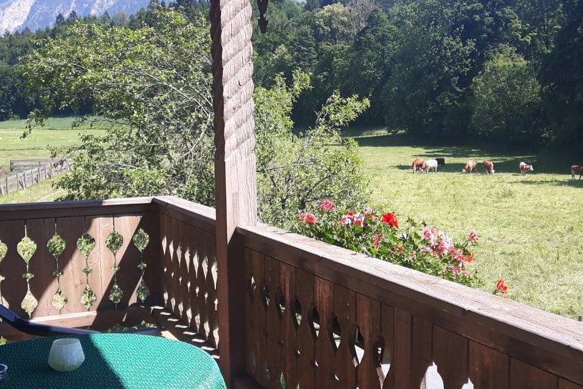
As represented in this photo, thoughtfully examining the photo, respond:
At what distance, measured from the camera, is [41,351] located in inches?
80.0

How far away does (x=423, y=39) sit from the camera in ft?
130

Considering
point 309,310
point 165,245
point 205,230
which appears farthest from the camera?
point 165,245

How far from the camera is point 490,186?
86.3 ft

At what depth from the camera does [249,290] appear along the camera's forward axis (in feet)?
9.60

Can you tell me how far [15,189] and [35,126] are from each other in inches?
373

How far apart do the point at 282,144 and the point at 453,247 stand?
3634mm

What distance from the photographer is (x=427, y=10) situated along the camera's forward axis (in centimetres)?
4152

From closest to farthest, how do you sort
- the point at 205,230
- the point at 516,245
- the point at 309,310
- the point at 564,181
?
1. the point at 309,310
2. the point at 205,230
3. the point at 516,245
4. the point at 564,181

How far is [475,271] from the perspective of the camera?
17.4 feet

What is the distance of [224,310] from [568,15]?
3260 centimetres

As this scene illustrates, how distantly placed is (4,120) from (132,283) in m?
14.9

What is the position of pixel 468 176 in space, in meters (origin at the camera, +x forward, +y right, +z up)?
(28.67, 7.08, 0.72)

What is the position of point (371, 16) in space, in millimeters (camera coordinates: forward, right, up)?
(39733, 4382, 9822)

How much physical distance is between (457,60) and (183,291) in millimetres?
38633

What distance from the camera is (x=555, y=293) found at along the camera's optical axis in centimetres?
1399

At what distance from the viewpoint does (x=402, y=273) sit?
6.38 feet

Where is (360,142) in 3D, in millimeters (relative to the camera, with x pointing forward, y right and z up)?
(34458, 3293, 2480)

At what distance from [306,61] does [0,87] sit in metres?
14.2

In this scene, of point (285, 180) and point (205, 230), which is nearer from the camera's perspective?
point (205, 230)

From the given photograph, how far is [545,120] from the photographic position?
109ft

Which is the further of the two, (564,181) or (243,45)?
(564,181)

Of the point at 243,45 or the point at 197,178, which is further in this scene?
the point at 197,178
